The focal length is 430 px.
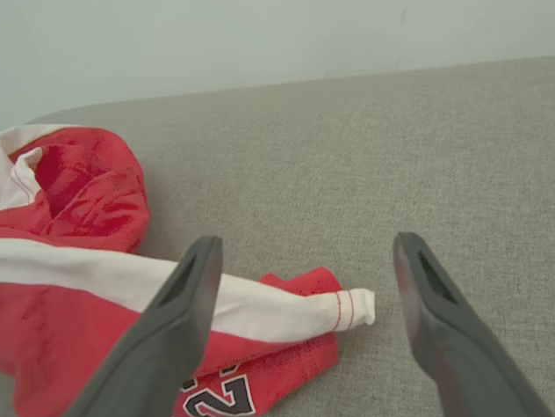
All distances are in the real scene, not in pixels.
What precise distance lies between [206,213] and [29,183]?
0.343 feet

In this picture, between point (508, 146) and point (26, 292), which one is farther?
point (508, 146)

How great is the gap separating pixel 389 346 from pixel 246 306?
0.071 metres

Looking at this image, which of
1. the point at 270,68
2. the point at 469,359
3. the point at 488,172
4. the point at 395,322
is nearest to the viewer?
the point at 469,359

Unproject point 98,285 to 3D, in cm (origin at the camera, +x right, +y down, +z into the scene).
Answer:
(-8.2, 3.6, 20.6)

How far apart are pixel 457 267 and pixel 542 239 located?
0.046 metres

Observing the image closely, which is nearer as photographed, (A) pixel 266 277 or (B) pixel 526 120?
(A) pixel 266 277

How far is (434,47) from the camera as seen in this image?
0.566 metres

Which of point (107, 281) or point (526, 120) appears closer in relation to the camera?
point (107, 281)

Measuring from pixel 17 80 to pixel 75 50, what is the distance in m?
0.181

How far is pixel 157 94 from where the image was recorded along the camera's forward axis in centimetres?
78.1

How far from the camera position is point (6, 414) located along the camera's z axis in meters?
0.242

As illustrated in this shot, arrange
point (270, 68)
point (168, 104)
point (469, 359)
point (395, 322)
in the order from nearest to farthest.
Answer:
point (469, 359)
point (395, 322)
point (168, 104)
point (270, 68)

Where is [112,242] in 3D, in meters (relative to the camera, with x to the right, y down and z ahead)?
(-0.087, 0.018, 0.237)

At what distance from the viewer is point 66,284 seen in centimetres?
21.5

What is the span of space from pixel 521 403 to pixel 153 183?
1.108ft

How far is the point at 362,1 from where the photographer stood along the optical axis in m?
0.563

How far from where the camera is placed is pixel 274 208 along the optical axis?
289 millimetres

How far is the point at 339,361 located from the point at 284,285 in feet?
0.145

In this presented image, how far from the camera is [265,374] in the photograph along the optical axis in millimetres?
185

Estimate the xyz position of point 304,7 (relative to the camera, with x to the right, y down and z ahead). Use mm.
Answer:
(37, -271, 596)

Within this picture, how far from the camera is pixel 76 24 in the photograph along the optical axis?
0.746 metres

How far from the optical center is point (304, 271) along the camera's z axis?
240 millimetres
